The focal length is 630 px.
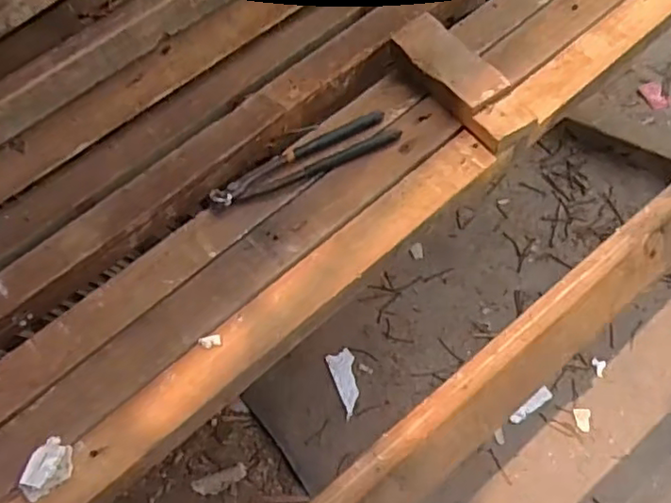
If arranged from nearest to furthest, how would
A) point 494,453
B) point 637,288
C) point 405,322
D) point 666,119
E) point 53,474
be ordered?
1. point 53,474
2. point 637,288
3. point 494,453
4. point 405,322
5. point 666,119

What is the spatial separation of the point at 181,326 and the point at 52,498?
190 mm

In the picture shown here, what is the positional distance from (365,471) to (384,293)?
0.96 meters

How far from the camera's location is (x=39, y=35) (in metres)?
0.76

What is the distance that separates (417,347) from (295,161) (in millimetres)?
815

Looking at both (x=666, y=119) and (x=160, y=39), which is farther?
(x=666, y=119)

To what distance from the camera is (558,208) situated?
158.9cm

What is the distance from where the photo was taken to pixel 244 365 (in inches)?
24.48

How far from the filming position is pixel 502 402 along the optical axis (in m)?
0.58

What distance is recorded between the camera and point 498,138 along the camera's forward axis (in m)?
0.69

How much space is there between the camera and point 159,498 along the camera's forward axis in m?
1.32

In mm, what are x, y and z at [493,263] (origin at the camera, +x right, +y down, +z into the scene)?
(381, 28, 1526)

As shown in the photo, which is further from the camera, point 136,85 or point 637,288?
point 136,85

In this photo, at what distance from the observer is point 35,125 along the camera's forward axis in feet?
2.39

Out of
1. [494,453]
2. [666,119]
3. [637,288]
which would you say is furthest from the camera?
[666,119]

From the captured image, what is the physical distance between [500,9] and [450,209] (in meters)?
0.79

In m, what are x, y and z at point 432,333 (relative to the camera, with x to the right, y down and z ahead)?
(0.221, 0.189, 1.450)

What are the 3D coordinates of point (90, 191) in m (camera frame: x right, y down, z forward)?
(-0.295, -0.072, 0.764)

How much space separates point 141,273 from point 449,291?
0.95m

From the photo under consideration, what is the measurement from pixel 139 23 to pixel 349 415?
906mm

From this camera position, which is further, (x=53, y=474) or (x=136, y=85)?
(x=136, y=85)

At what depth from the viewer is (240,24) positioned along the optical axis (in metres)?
0.82

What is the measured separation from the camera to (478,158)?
2.324 ft
